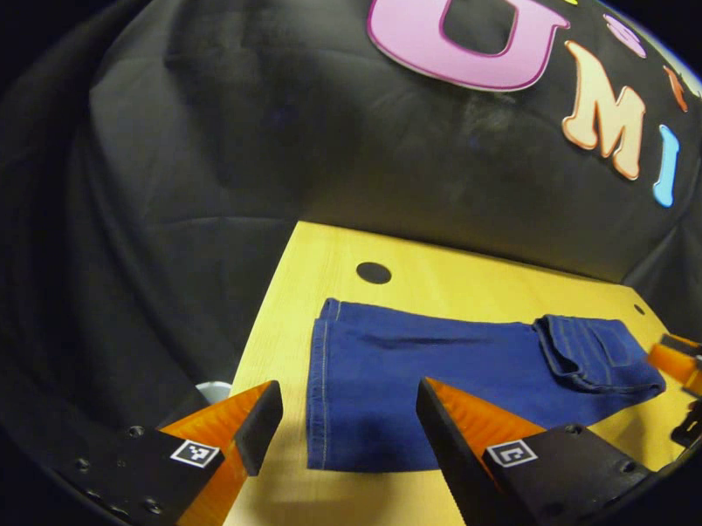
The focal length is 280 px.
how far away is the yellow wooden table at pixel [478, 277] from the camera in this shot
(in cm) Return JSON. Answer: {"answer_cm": 48}
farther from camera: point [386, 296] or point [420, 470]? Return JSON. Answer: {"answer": "point [386, 296]"}
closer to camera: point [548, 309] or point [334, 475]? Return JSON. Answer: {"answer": "point [334, 475]"}
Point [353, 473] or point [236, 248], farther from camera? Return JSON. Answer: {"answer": "point [236, 248]"}
